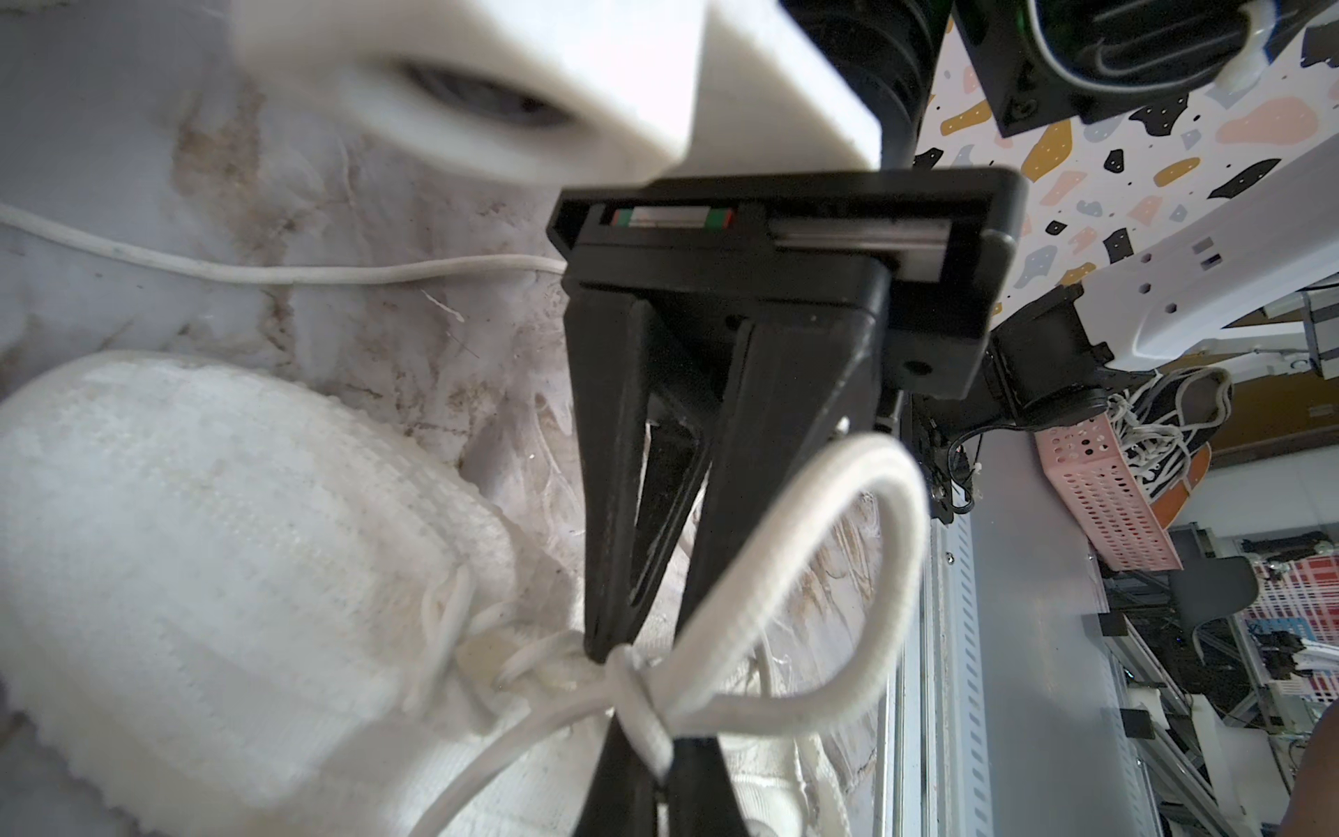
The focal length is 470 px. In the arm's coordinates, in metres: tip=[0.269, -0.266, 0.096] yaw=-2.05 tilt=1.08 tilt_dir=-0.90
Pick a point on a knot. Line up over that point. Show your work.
Knot: pixel (636, 699)
Spot straight below the gripper: (660, 701)
Error right in the picture ≈ -0.017 m
Error up in the picture ≈ 0.000 m
Picture right, in the arm's axes = (cos(yaw), sin(yaw)) = (cos(-2.05), sin(-2.05)) = (-0.461, -0.887)
Picture up, in the arm's axes = (-sin(yaw), cos(yaw)) = (0.887, -0.461)
Move = error right × picture right + error up × picture up = -0.017 × (-0.461, -0.887) + 0.000 × (0.887, -0.461) = (0.008, 0.015) m
New position = tip + move = (0.269, -0.266) + (0.008, 0.015) = (0.277, -0.251) m
Distance to move = √(0.008² + 0.015²) = 0.017 m
Lined up before moving (within 0.02 m)? 0.017 < 0.02, so yes
